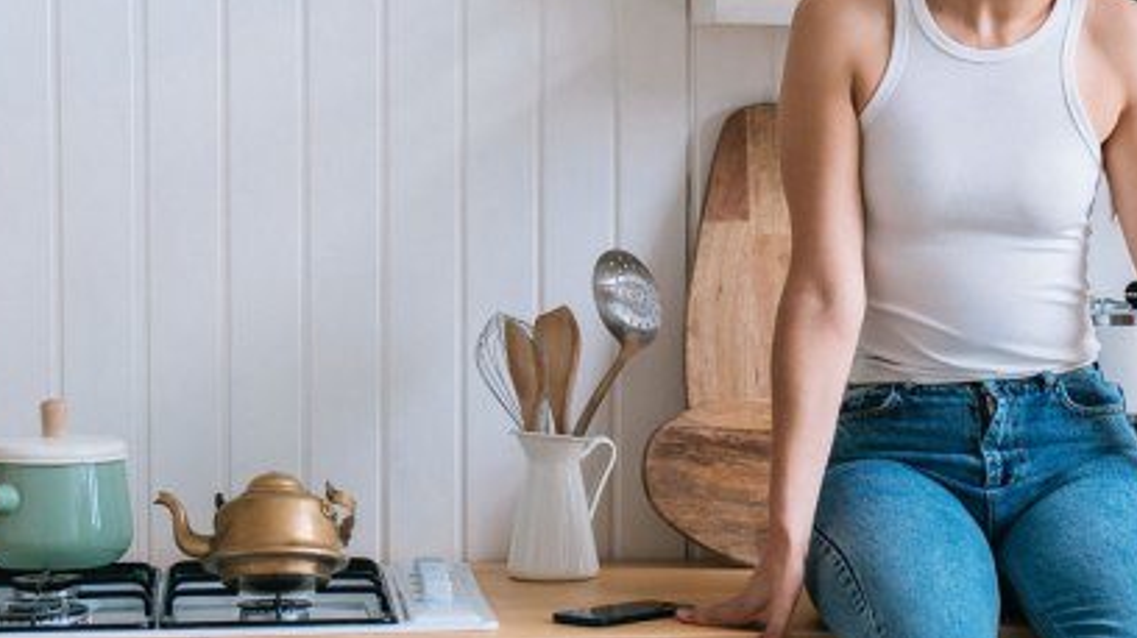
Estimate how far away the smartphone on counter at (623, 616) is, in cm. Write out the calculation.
Opposite edges: (552, 621), (681, 609)
Physical size across the line of sight ≈ 11.5 cm
Apparent size = √((681 − 552)² + (621 − 609)²) = 130 px
Focal length ≈ 2860 px
Depth = focal length × physical size ÷ apparent size = 2860 × 11.5 ÷ 130 = 253.0 cm
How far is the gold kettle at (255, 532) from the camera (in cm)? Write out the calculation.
Opposite edges: (173, 541), (356, 509)
Physical size across the line of sight ≈ 16.8 cm
Apparent size = √((356 − 173)² + (541 − 509)²) = 186 px
Depth = focal length × physical size ÷ apparent size = 2860 × 16.8 ÷ 186 = 258.3 cm
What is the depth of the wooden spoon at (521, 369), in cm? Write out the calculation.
Opposite edges: (515, 320), (538, 432)
Physical size across the line of sight ≈ 11.5 cm
Apparent size = √((538 − 515)² + (432 − 320)²) = 114 px
Depth = focal length × physical size ÷ apparent size = 2860 × 11.5 ÷ 114 = 288.5 cm
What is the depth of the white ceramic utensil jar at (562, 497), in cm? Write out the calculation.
Opposite edges: (568, 434), (556, 582)
Physical size across the line of sight ≈ 14.5 cm
Apparent size = √((568 − 556)² + (582 − 434)²) = 148 px
Depth = focal length × physical size ÷ apparent size = 2860 × 14.5 ÷ 148 = 280.2 cm
